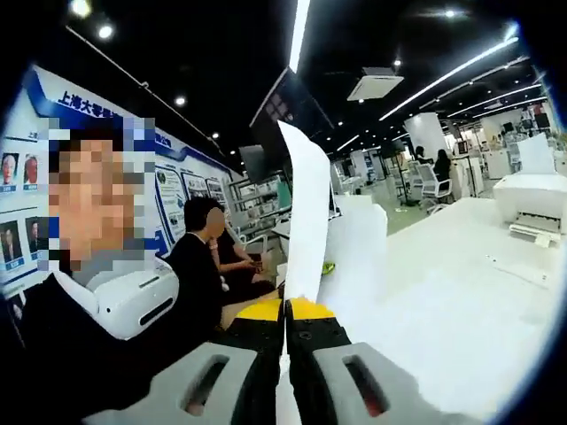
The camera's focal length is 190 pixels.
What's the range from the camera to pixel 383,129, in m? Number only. 4.59
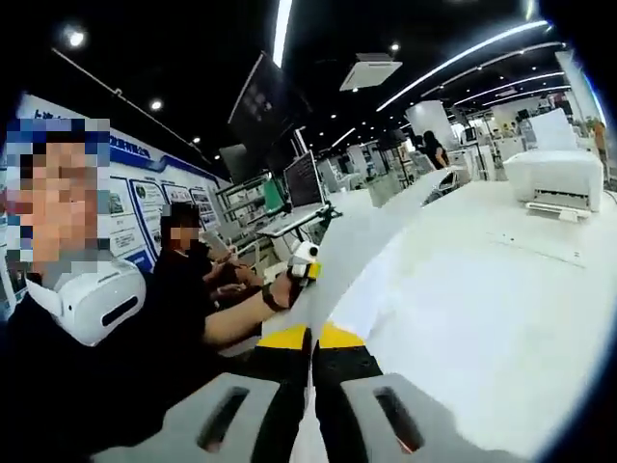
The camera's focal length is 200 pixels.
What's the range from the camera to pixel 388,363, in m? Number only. 0.22
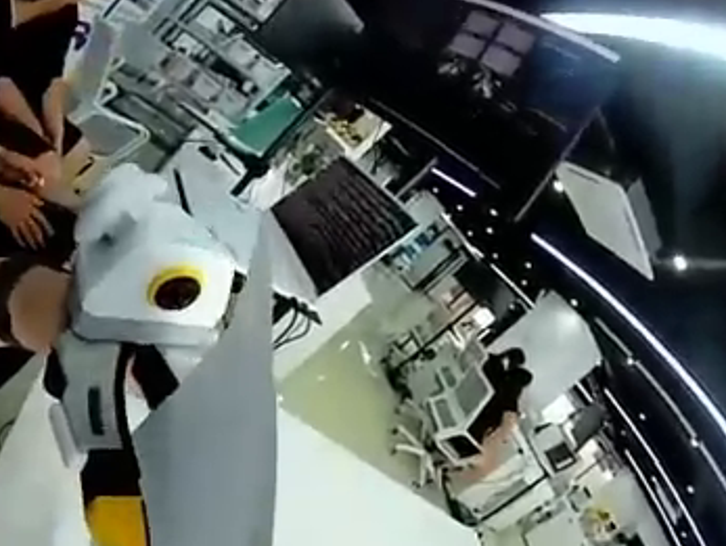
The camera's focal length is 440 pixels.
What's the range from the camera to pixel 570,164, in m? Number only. 3.03
